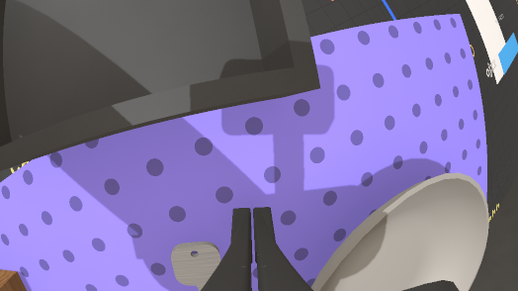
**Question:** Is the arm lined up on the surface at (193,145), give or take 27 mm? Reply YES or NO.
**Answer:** NO

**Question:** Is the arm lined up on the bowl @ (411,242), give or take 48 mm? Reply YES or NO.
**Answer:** NO

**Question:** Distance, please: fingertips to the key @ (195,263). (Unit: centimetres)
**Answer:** 4.0

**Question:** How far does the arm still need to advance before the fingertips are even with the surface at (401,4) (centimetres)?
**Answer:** 4.7

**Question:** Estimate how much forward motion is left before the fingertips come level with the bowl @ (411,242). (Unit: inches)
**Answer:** 0.2

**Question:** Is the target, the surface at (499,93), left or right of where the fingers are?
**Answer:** right

